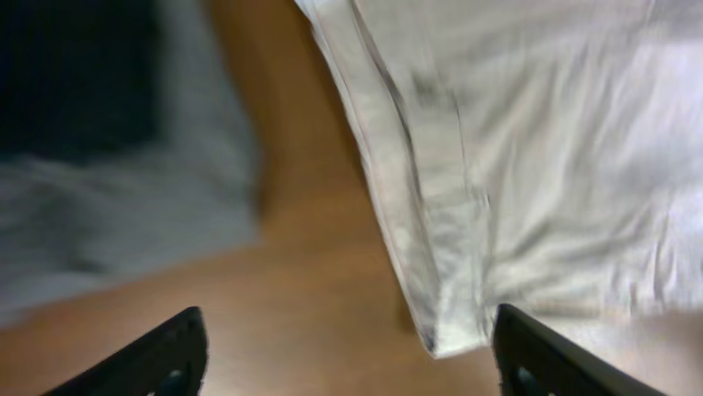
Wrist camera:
Give me the side offset to the dark garment at pixel x=79, y=56, measured from the fingertips.

16 centimeters to the left.

How far do I shift left or right to line up with the grey garment at pixel x=105, y=221?

17 centimeters to the left.

In gripper-forward terms, how far away is the grey garment at pixel x=105, y=221 from the tips?

15 centimeters.

From what the wrist cam shows, up or down to be dead-on the dark garment at pixel x=79, y=56?

Up.

